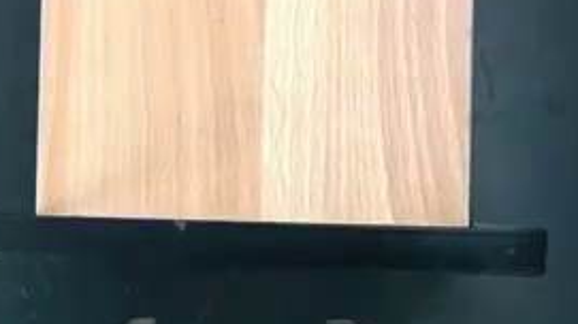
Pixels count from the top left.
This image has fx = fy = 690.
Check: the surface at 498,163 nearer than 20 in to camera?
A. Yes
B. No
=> A. Yes
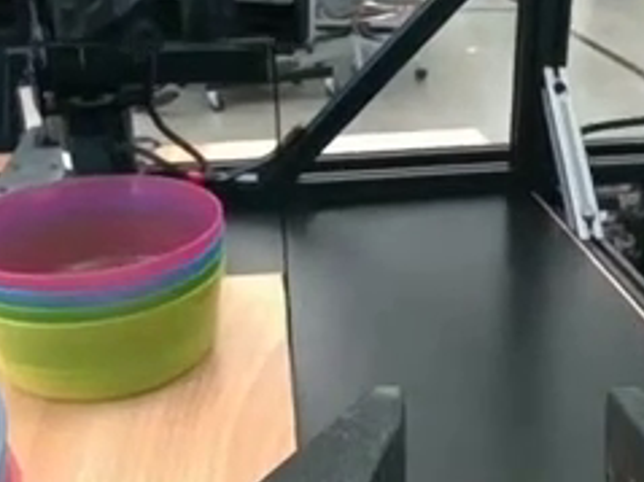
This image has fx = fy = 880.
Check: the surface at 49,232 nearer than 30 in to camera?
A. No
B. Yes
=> B. Yes
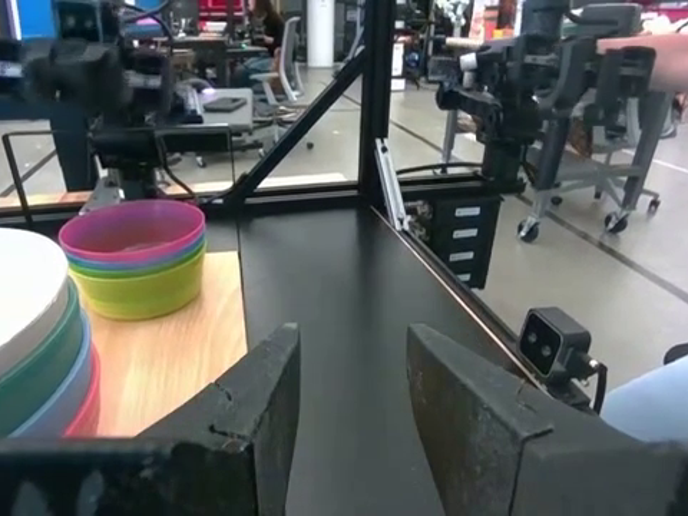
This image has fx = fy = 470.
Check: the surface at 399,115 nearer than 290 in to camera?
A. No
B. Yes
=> B. Yes
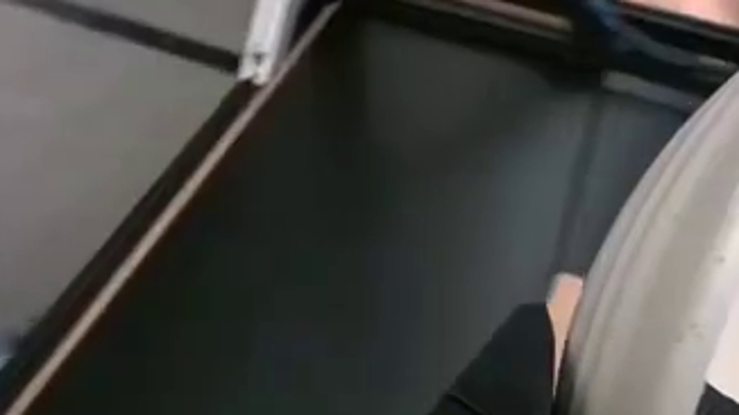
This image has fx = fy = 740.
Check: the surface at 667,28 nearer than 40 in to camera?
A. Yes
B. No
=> A. Yes
